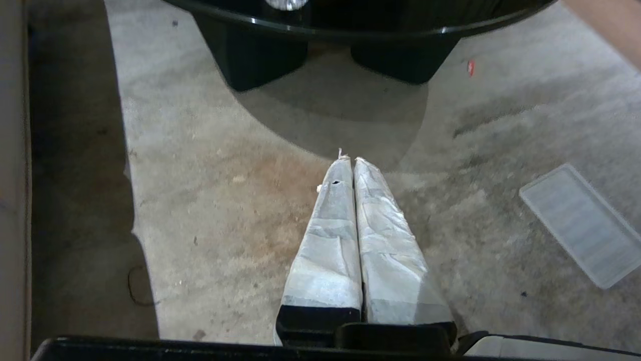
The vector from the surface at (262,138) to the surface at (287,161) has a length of 9.4 centimetres.
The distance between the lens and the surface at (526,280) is 69.7 centimetres.
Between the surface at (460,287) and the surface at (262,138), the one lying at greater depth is the surface at (262,138).
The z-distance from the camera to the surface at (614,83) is 98.8 centimetres.
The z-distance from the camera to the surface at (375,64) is 92.2 centimetres.
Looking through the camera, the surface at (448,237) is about 73.0 centimetres away.
